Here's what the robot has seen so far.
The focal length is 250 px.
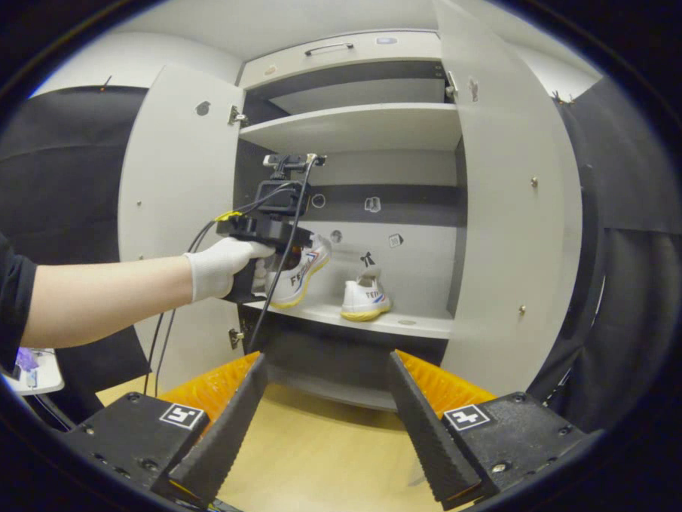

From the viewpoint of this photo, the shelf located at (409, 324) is 0.403 meters away.
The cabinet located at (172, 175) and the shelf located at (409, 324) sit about 0.522 meters from each other.
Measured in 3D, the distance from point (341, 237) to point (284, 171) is 0.350 meters.
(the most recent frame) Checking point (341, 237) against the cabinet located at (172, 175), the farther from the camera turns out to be point (341, 237).
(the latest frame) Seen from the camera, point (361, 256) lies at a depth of 0.679 meters.
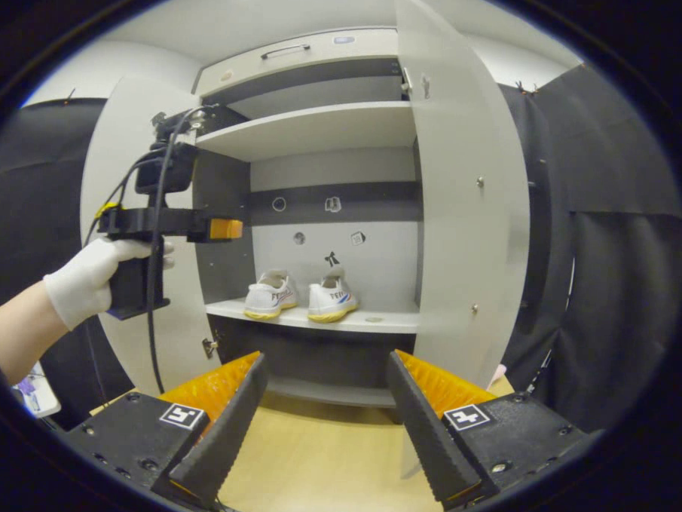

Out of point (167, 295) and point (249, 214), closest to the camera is point (167, 295).
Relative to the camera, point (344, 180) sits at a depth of 0.642 meters.
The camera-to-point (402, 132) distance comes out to 0.480 meters.
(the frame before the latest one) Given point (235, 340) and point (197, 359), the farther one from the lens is point (235, 340).
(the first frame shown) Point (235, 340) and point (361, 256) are 0.421 meters apart.
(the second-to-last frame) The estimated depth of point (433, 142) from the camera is 0.510 meters.
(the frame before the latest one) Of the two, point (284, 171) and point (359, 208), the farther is point (359, 208).
